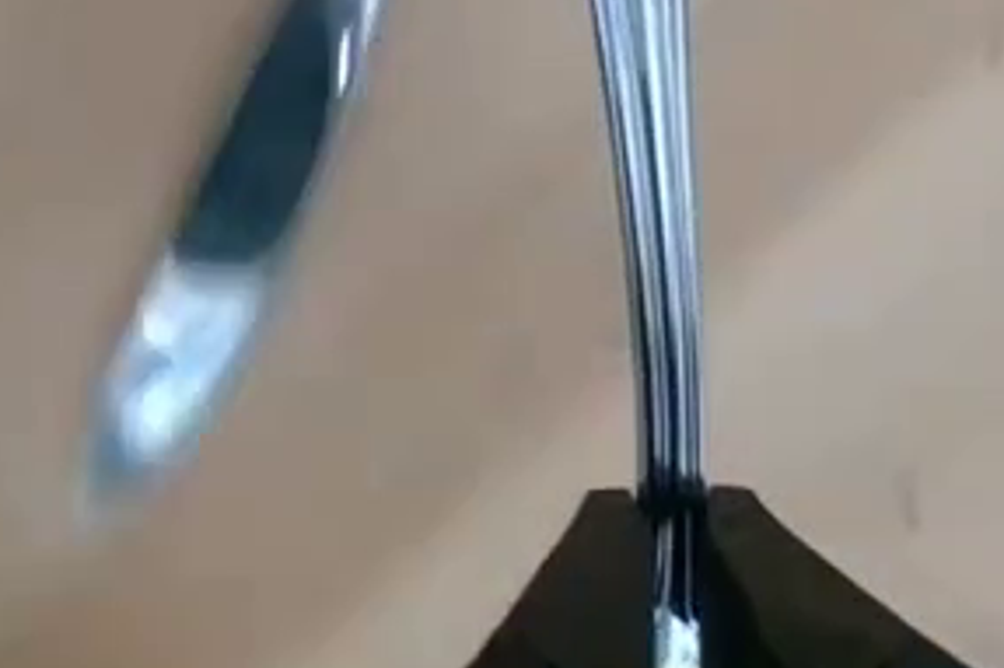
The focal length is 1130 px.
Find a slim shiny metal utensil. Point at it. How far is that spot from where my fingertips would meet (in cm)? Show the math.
Where the fingertips would meet: pixel (649, 534), depth ≈ 10.9 cm
Slim shiny metal utensil: pixel (204, 299), depth ≈ 19.2 cm
Ahead = object depth - fingertip depth = 19.2 - 10.9 = 8.3 cm
Right of the fingertips ≈ -6.8 cm
Down from the fingertips ≈ -2.6 cm
Total distance = √(ahead² + right² + down²) = √(8.3² + (-6.8)² + (-2.6)²) = 11.0 cm
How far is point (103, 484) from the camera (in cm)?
19.6
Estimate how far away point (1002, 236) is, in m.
0.237
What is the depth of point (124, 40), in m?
0.178
